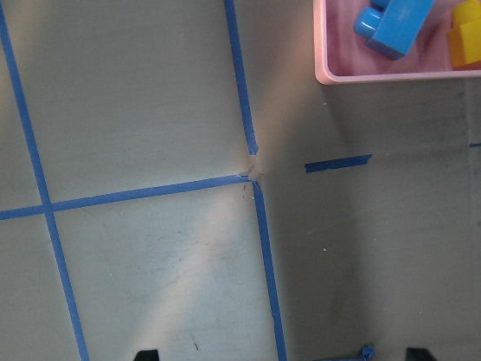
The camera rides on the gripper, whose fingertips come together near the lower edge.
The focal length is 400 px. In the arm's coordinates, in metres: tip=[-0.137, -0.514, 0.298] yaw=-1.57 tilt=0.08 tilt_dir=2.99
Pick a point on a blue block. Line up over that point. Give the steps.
Blue block: at (390, 25)
Spot straight below the gripper: (267, 211)
Offset right in the picture ≈ 0.119 m
Offset up in the picture ≈ 0.190 m
Picture right, in the arm's axes = (cos(yaw), sin(yaw)) = (cos(-1.57), sin(-1.57)) = (0.001, -1.000)
Picture up, in the arm's axes = (-sin(yaw), cos(yaw)) = (1.000, 0.001)
Move = offset right × picture right + offset up × picture up = 0.119 × (0.001, -1.000) + 0.190 × (1.000, 0.001) = (0.190, -0.119) m
Goal = tip + move = (-0.137, -0.514) + (0.190, -0.119) = (0.053, -0.633) m
Distance to move = √(0.190² + (-0.119)²) = 0.224 m
Lined up to begin with (within 0.02 m)? 0.224 ≥ 0.02, so no
